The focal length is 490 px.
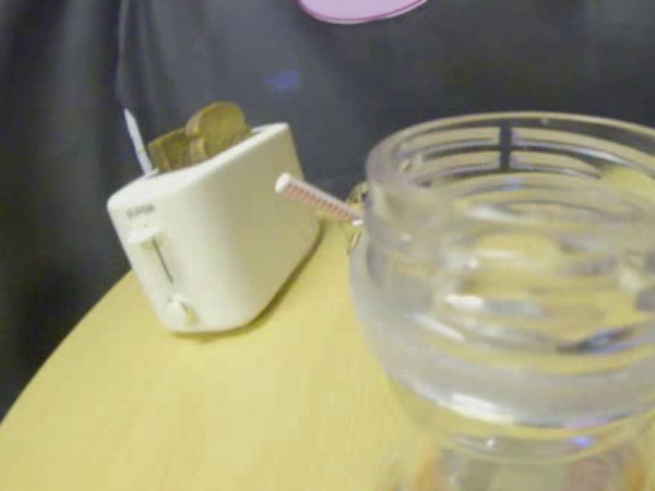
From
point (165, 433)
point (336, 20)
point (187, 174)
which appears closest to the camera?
point (165, 433)

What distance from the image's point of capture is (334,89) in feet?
2.374

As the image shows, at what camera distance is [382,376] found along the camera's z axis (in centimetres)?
31.5

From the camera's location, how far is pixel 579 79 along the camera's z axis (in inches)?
23.78

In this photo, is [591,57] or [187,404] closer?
[187,404]

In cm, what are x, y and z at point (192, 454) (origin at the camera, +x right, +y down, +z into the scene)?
(-10.4, 15.0, 29.5)

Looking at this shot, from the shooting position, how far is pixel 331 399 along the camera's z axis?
1.007 feet

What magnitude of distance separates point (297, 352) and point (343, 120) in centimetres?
48.5

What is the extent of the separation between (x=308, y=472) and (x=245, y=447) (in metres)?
0.054

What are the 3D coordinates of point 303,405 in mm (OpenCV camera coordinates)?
(-21, 118, 310)

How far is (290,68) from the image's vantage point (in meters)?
0.727

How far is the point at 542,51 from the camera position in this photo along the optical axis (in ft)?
1.987

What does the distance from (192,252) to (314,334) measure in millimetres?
124

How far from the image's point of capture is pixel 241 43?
2.391 ft

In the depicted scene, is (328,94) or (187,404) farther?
(328,94)

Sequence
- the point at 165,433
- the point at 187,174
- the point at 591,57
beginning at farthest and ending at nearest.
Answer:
the point at 591,57 → the point at 187,174 → the point at 165,433

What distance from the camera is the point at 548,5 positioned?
57.4cm

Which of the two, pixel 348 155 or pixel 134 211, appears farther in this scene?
pixel 348 155

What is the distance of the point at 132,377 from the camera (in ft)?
1.351

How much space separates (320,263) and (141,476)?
0.294 meters

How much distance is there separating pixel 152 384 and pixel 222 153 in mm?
227

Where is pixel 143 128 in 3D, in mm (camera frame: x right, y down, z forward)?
(-359, -245, 831)

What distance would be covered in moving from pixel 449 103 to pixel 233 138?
14.21 inches
